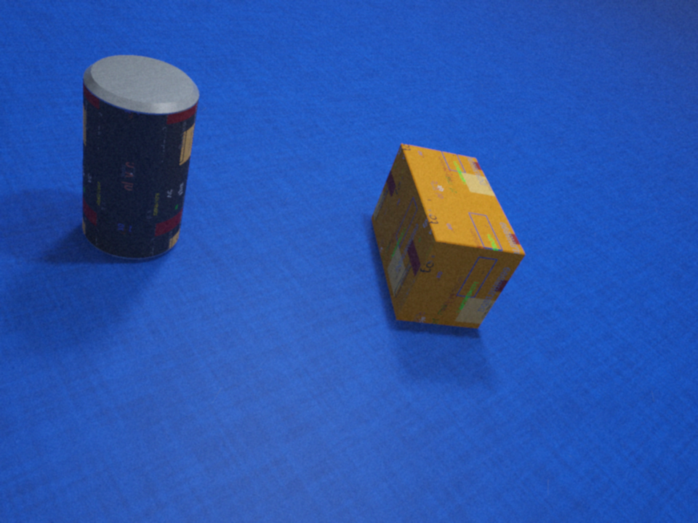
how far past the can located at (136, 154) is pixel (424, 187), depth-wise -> 3.4 inches
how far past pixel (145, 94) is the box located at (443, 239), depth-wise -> 2.1 inches
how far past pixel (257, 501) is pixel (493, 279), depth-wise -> 4.5 inches
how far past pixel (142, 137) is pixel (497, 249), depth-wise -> 2.4 inches
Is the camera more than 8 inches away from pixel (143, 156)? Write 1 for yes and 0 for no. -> 1
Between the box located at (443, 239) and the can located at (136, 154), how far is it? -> 7.9 inches
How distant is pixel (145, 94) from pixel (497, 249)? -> 9.7 inches
